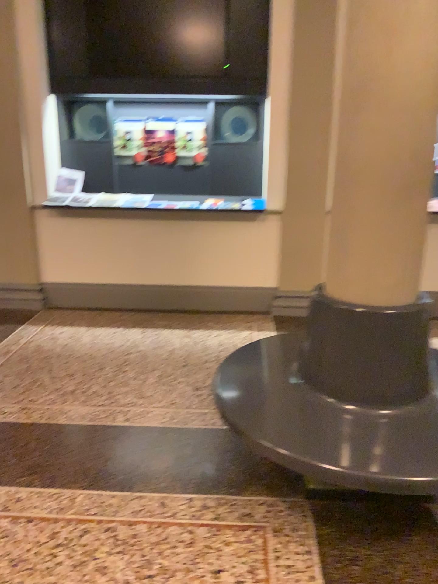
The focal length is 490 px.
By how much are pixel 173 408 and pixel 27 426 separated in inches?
31.6

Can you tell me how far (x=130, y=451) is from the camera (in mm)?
2412

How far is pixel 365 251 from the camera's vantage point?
6.35 ft

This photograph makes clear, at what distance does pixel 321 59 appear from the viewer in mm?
4008

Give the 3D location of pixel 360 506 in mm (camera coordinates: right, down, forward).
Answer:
(602, 934, 2051)

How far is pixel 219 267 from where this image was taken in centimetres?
460

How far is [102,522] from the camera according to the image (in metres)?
1.95

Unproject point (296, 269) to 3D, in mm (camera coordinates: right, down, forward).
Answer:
(727, -152, 4492)

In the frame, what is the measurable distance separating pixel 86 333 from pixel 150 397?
1.25 m

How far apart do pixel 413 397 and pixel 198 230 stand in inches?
112

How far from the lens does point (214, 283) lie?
15.2ft

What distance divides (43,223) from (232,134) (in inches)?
78.4

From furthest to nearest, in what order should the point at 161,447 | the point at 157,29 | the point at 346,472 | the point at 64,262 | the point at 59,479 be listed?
the point at 64,262 → the point at 157,29 → the point at 161,447 → the point at 59,479 → the point at 346,472

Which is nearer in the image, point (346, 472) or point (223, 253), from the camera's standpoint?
point (346, 472)

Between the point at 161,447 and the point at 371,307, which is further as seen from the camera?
the point at 161,447

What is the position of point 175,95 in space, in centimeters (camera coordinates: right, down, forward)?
(-39, -173, 441)

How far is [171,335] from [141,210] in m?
1.28

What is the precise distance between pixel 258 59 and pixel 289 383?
10.4 feet

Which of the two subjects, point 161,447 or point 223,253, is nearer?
point 161,447

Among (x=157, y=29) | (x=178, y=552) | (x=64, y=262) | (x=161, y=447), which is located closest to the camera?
(x=178, y=552)

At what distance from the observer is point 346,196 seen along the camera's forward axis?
1.90 meters

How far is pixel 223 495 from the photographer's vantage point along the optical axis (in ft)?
6.93

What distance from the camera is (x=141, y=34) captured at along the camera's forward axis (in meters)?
4.27
